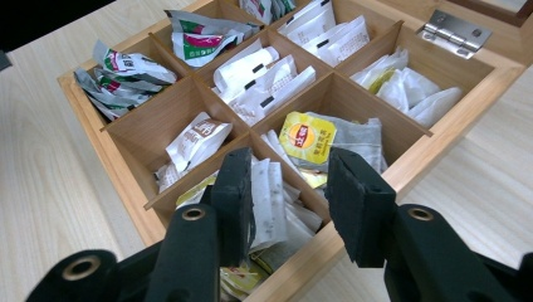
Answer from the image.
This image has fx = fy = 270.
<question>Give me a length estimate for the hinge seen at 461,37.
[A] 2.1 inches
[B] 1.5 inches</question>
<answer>[B]</answer>
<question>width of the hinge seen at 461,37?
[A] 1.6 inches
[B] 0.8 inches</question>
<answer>[B]</answer>
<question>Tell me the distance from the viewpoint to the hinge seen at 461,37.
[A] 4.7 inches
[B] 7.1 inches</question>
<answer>[B]</answer>
